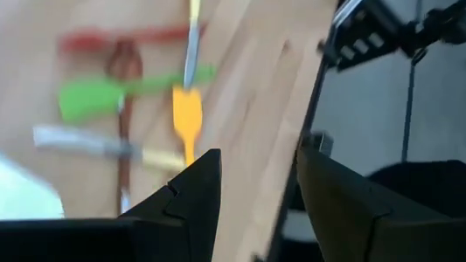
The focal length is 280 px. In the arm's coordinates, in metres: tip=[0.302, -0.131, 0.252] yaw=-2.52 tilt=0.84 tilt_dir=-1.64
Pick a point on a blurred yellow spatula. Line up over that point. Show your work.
Blurred yellow spatula: pixel (185, 113)
Going straight down, the gripper lands at: (106, 174)
Offset right in the image ~ 0.081 m
Offset up in the image ~ 0.075 m
Image right, in the arm's axes = (cos(yaw), sin(yaw)) = (cos(-2.52), sin(-2.52)) = (-0.813, -0.582)
Image up, in the arm's axes = (-sin(yaw), cos(yaw)) = (0.582, -0.813)
Move = offset right * image right + offset up * image up = 0.081 * (-0.813, -0.582) + 0.075 * (0.582, -0.813) = (-0.022, -0.108) m
Goal = tip + move = (0.302, -0.131) + (-0.022, -0.108) = (0.280, -0.239) m
Distance to move = sqrt((-0.022)**2 + (-0.108)**2) = 0.110 m
Lined up before moving (within 0.02 m)? 0.110 >= 0.02, so no
